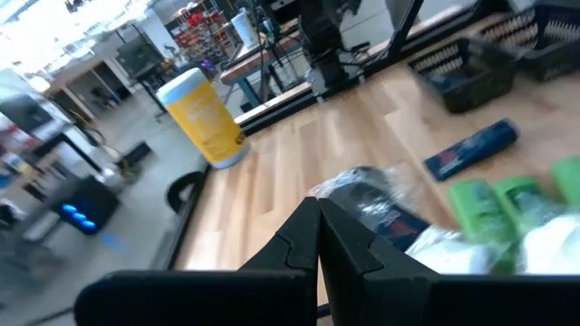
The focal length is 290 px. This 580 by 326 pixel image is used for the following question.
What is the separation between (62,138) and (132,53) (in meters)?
2.113

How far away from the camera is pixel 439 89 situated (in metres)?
0.452

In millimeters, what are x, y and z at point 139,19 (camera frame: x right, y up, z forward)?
(-2550, 2443, 4847)

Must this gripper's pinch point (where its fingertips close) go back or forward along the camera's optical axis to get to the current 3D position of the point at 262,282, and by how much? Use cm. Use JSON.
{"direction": "back", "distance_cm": 7.5}

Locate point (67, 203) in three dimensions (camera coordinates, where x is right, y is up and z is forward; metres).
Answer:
(-2.341, -0.390, 3.029)

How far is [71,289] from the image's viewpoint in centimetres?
256.1

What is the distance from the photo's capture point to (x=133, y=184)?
399.0cm

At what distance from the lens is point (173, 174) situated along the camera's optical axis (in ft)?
11.678

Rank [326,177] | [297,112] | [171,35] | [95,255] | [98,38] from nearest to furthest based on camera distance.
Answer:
1. [326,177]
2. [297,112]
3. [95,255]
4. [98,38]
5. [171,35]

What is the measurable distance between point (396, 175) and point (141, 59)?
18.861 ft

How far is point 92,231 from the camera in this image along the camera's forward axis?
10.512 ft

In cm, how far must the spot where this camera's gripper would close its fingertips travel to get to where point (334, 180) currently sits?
33.3

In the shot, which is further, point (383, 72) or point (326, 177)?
point (383, 72)

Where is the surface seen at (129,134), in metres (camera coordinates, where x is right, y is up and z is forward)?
(-2.909, 0.562, 5.210)

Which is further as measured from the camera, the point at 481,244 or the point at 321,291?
the point at 321,291

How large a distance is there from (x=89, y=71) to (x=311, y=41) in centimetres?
558.0

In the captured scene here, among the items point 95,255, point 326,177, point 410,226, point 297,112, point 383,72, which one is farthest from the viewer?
point 95,255

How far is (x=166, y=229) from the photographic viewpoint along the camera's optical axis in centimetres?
257.9

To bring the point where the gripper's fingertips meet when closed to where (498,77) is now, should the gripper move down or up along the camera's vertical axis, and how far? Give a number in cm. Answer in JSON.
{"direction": "up", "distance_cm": 13.9}

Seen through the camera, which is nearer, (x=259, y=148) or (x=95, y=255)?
(x=259, y=148)

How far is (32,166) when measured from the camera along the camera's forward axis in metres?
3.166

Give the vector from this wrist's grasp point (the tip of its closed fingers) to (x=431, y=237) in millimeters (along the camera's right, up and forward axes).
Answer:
(126, -51, 175)

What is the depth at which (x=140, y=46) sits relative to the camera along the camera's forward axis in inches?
197.49

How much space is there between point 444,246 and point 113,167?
4836 millimetres

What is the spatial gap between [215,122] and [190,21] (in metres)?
5.272

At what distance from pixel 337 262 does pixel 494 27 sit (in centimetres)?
58.8

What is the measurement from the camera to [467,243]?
0.838 feet
